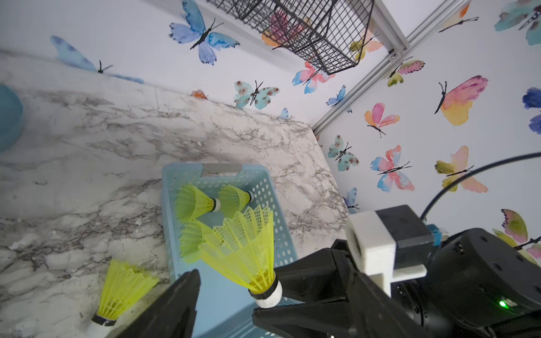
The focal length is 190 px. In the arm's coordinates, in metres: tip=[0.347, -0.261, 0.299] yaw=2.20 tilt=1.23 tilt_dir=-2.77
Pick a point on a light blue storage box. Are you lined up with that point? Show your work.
Light blue storage box: pixel (226, 305)
Where the gripper would land, going straight down: (161, 316)
Offset right in the picture ≈ 0.100 m
Offset up in the picture ≈ 0.018 m
Picture right, in the arm's axes = (cos(yaw), sin(yaw)) = (cos(2.20), sin(2.20)) = (-0.589, 0.808)
Picture up, in the arm's axes = (-sin(yaw), cos(yaw)) = (-0.808, -0.589)
Move = offset right · picture right + offset up · picture up = 0.100 · (-0.589, 0.808) + 0.018 · (-0.808, -0.589) = (-0.073, 0.070) m
Target = tip + move = (0.347, -0.261) + (-0.073, 0.070) = (0.274, -0.191) m
Distance to move = √((-0.073)² + 0.070²) = 0.101 m
Lined up (within 0.02 m)? 0.101 ≥ 0.02, so no
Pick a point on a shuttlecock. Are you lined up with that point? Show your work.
Shuttlecock: pixel (128, 283)
Where the gripper would land, going straight down: (161, 316)
Offset right in the picture ≈ -0.057 m
Offset up in the picture ≈ 0.028 m
Picture right, in the arm's axes = (cos(yaw), sin(yaw)) = (cos(2.20), sin(2.20)) = (-0.589, 0.808)
Picture up, in the arm's axes = (-sin(yaw), cos(yaw)) = (-0.808, -0.589)
Move = offset right · picture right + offset up · picture up = -0.057 · (-0.589, 0.808) + 0.028 · (-0.808, -0.589) = (0.011, -0.063) m
Target = tip + move = (0.347, -0.261) + (0.011, -0.063) = (0.358, -0.324) m
Distance to move = √(0.011² + (-0.063)²) = 0.064 m
Lined up (within 0.02 m)? 0.064 ≥ 0.02, so no
